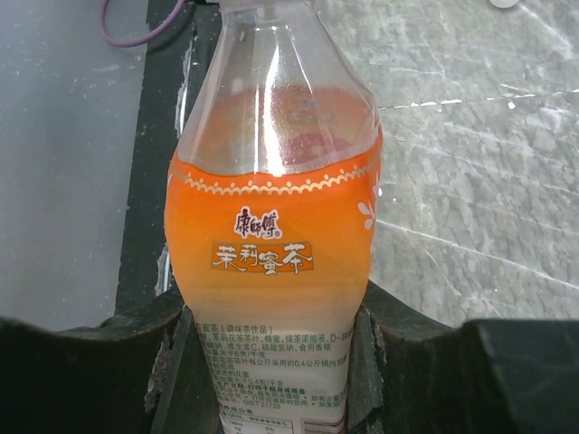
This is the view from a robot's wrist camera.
more distant: the surface at (253,297) or the surface at (557,123) - the surface at (557,123)
more distant: the orange bottle at (271,244) or the surface at (156,75) - the surface at (156,75)
more distant: the surface at (69,26) or the surface at (505,56) - the surface at (69,26)
depth at the surface at (64,15) - 18 in
range the surface at (53,156) to the orange bottle at (271,244) - 17 in
